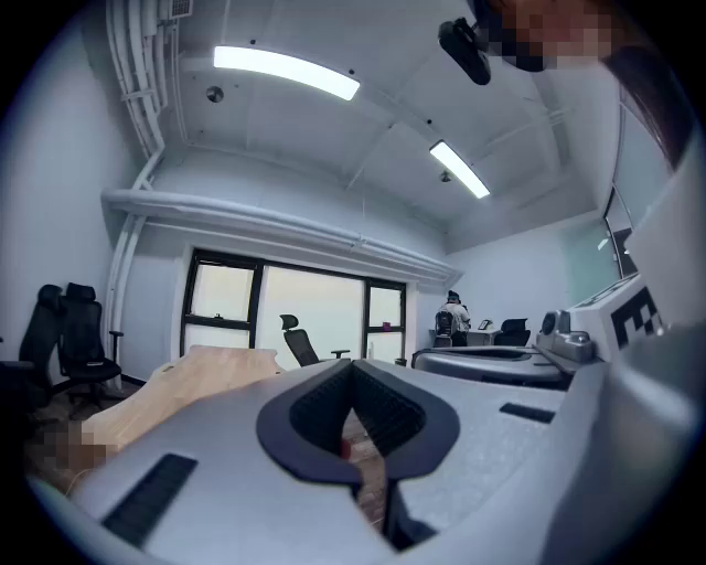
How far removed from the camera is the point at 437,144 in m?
1.346

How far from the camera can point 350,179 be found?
96.08 inches

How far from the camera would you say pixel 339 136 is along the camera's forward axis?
5.814ft

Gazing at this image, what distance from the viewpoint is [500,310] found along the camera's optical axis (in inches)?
90.93

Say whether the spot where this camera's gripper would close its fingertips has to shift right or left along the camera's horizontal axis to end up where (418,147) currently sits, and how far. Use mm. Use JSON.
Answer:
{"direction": "right", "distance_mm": 909}

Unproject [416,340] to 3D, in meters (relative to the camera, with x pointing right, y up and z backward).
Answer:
(1.197, -1.132, -2.839)

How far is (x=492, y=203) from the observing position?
2.589 m

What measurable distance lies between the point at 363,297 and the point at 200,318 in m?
2.399

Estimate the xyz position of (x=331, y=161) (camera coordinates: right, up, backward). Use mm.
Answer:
(-299, 1767, -2177)

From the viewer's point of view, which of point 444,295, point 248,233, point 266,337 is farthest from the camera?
point 444,295

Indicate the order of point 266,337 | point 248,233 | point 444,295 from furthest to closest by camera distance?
1. point 444,295
2. point 266,337
3. point 248,233

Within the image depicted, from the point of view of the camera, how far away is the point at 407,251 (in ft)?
7.440

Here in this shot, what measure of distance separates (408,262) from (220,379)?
2.603m

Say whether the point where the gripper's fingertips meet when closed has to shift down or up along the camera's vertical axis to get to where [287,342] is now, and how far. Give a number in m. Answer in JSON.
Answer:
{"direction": "down", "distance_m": 0.605}

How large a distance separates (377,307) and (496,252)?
2.506 metres

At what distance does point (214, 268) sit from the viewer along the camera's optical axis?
1806 mm

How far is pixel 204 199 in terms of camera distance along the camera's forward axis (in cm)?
114.7

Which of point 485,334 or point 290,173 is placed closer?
point 290,173

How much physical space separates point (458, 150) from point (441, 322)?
262.4cm

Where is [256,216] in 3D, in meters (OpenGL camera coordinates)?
(-0.925, 0.609, -1.434)

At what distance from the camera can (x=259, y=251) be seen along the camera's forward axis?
1.861 meters

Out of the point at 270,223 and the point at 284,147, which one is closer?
the point at 270,223

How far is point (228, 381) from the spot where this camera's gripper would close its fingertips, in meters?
0.944

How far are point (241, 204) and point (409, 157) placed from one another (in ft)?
7.596

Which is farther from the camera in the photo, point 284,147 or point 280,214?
point 284,147

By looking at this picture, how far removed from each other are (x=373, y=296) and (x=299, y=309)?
1.298 meters

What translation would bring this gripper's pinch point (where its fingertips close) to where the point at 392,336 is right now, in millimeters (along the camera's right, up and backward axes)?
(754, -1014, -2854)
